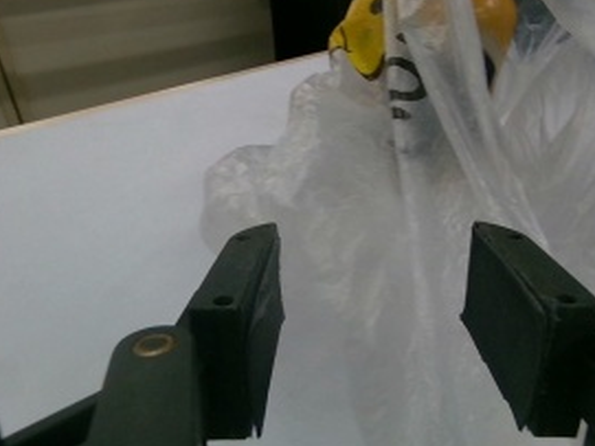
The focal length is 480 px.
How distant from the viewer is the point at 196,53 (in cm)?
193.2

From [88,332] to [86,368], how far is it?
0.023m

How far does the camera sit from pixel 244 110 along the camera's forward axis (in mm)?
487

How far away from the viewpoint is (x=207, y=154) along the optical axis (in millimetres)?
408

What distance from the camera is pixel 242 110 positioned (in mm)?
487

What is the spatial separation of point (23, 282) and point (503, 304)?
27.6cm

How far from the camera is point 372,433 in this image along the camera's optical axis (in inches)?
7.55

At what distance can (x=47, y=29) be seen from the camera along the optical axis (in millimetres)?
1496

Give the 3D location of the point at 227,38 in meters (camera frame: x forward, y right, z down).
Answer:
(2.018, -0.289, -0.768)

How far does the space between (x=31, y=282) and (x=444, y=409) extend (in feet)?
0.762

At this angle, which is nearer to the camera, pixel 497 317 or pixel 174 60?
pixel 497 317

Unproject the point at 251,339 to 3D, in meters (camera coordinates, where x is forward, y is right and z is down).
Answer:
(0.078, -0.007, 0.019)

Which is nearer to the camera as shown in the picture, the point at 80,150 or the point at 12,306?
the point at 12,306

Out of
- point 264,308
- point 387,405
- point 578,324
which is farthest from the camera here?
point 387,405

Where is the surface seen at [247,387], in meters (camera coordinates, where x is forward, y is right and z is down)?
(0.076, -0.008, 0.026)

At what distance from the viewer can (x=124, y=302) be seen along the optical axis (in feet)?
0.864

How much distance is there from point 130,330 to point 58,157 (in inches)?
8.92

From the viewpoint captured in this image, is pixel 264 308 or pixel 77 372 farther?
pixel 77 372

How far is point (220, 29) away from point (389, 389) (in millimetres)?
1995

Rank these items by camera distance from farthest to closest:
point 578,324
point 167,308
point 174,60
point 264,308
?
1. point 174,60
2. point 167,308
3. point 264,308
4. point 578,324

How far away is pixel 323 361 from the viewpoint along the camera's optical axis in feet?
0.733

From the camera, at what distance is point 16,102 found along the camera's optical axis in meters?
1.503

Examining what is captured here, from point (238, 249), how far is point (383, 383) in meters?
0.140
